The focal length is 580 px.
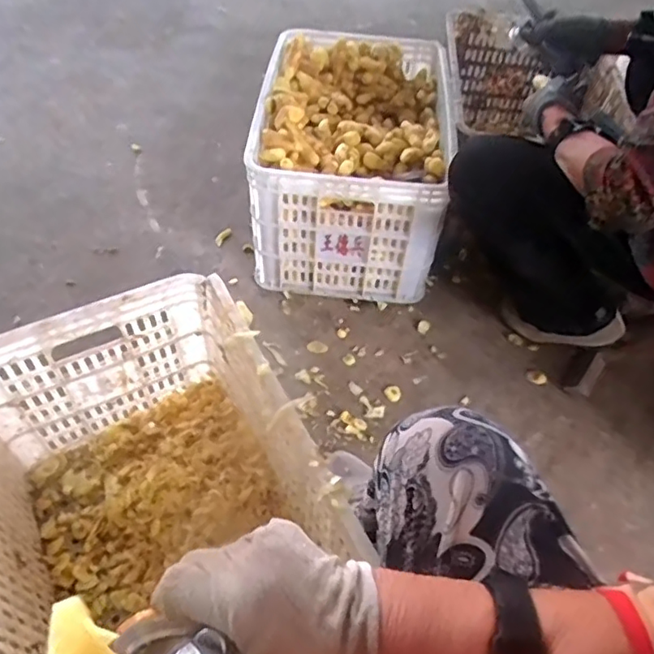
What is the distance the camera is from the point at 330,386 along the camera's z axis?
103.2 cm

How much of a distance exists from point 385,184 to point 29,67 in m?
1.195

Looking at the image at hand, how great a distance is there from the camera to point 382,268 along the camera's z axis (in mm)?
1081

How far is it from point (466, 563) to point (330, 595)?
12.9 centimetres

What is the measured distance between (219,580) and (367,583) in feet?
0.280

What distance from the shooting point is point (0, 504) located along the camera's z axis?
749mm

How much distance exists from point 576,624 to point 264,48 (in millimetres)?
1467

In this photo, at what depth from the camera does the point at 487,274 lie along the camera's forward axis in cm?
110.4

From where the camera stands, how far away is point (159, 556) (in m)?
0.818

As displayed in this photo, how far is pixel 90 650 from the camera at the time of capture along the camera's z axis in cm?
24.3

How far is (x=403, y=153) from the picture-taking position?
1.031 meters

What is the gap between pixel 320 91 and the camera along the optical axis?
1099 millimetres

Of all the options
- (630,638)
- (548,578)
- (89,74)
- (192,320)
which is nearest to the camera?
(630,638)

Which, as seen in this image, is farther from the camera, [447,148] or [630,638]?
[447,148]

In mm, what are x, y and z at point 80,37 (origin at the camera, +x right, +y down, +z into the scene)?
(-696, -817, 1640)

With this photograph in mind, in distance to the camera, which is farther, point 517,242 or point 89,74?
point 89,74

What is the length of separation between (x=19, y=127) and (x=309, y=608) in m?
1.496

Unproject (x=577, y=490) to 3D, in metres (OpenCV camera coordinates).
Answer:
(0.391, 0.256, 0.907)

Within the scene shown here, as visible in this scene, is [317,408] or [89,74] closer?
[317,408]

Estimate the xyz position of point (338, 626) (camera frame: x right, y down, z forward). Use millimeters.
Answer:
(6, 153, 297)

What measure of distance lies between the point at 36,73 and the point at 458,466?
162.3cm

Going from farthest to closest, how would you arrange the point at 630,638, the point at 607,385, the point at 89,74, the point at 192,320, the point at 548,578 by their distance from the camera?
the point at 89,74
the point at 607,385
the point at 192,320
the point at 548,578
the point at 630,638

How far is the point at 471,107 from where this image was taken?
4.288 feet
